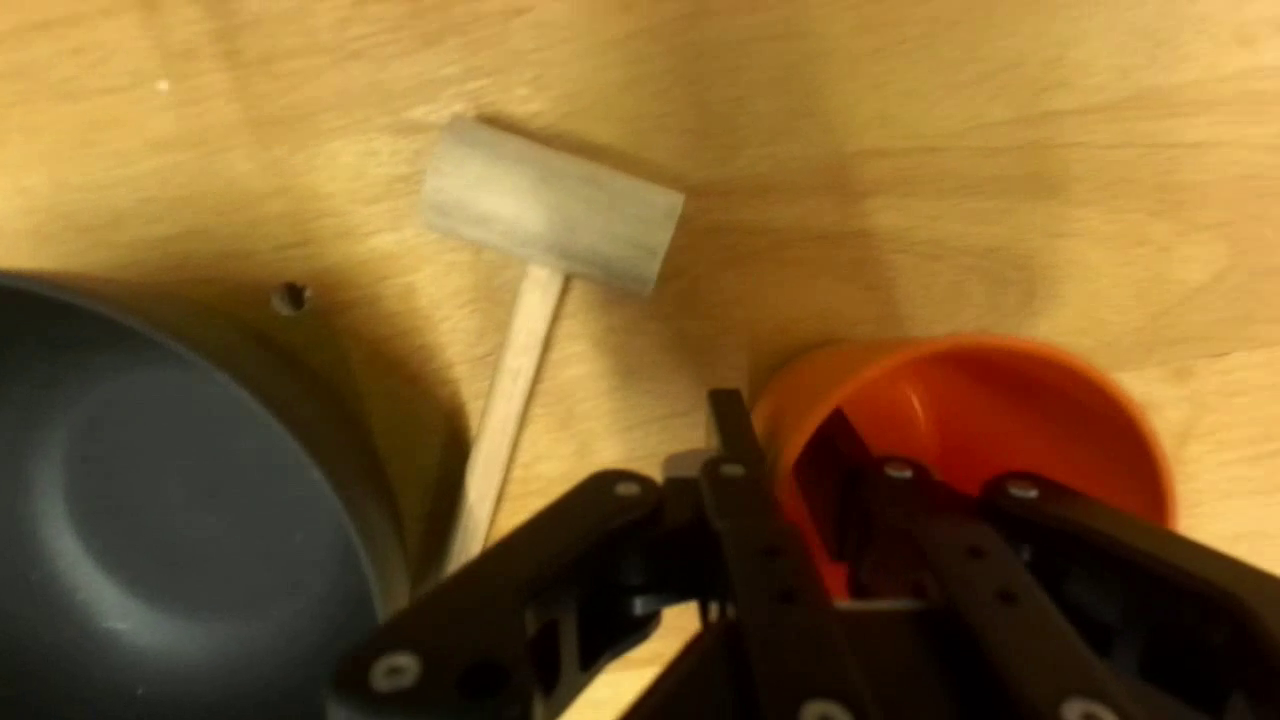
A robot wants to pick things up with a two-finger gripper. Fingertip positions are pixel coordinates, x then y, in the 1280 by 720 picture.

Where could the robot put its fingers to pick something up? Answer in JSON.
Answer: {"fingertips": [[533, 296], [589, 112]]}

